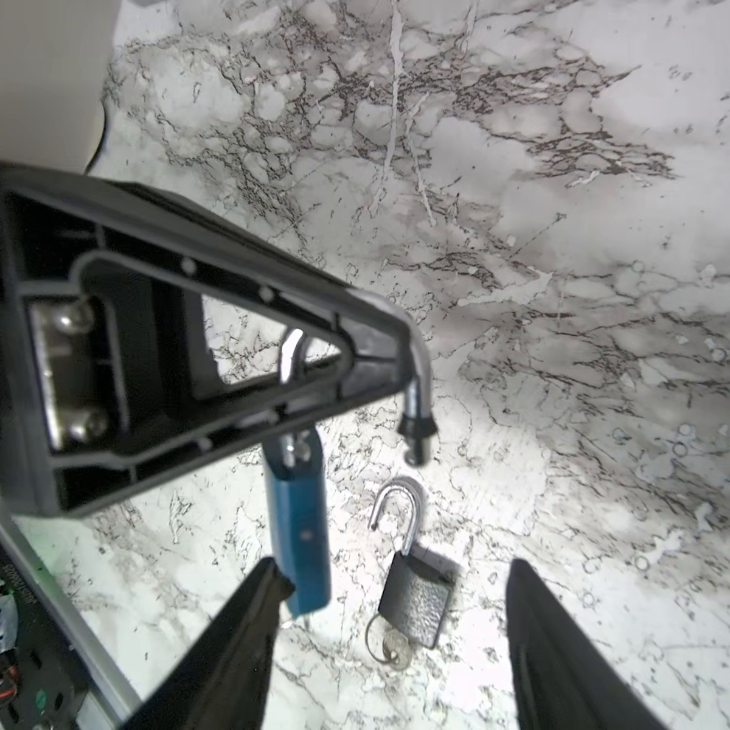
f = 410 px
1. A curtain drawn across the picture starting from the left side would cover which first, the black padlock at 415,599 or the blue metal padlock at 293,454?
the blue metal padlock
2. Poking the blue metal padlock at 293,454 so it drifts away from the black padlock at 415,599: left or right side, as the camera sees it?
right
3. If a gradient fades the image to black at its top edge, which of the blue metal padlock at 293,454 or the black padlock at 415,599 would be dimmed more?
the blue metal padlock
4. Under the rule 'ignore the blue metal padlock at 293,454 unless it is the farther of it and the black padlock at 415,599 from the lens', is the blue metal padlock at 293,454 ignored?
yes
